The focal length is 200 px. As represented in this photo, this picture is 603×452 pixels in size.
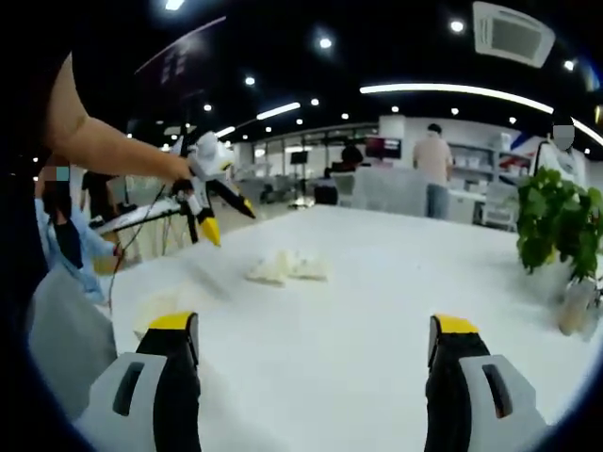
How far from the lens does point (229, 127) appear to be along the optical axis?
508.2 cm

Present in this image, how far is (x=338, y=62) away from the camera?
242.9 cm

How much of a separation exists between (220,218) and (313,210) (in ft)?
12.579

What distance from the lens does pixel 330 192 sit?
463.0 centimetres

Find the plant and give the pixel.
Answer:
[556, 226]

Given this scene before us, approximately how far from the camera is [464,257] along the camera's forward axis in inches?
18.72

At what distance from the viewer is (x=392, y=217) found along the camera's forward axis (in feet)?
3.185

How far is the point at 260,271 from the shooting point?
1.333 feet

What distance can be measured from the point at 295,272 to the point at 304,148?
5802mm

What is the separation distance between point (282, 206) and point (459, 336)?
5292mm

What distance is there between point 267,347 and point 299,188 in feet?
18.934

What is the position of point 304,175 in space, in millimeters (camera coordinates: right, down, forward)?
(-206, -1562, 5730)

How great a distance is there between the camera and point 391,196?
3.507 ft

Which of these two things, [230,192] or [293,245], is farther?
[293,245]

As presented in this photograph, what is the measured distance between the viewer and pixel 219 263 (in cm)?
50.8

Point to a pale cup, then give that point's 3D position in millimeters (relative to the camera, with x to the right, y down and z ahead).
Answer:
(160, 306), at (-311, 160, 300)

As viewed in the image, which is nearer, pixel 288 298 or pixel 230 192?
pixel 288 298

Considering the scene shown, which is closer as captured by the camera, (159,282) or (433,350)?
(433,350)

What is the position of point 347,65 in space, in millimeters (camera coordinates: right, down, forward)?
(599, -2771, 2506)
